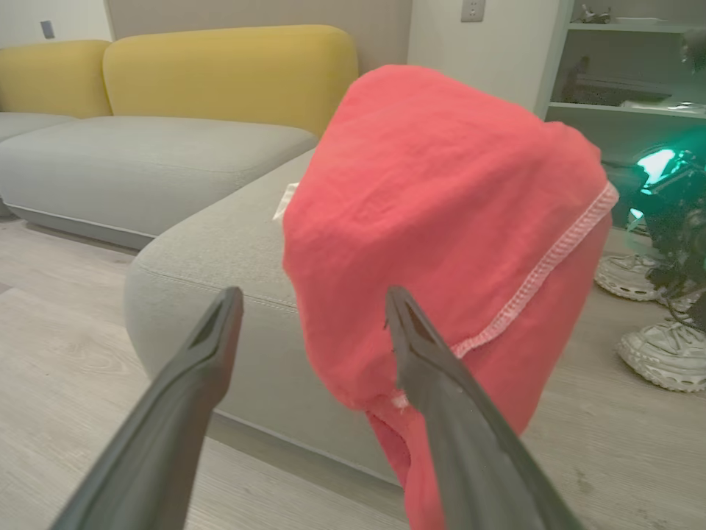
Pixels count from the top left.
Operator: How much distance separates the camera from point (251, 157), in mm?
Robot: ~998 millimetres
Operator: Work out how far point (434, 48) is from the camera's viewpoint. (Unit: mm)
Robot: ~1585 millimetres
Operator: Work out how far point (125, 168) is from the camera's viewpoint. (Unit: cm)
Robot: ~101.4 centimetres
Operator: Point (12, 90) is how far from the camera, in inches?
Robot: ~70.5 inches
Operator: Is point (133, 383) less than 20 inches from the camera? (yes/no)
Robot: no
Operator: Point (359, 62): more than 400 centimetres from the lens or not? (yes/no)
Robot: no
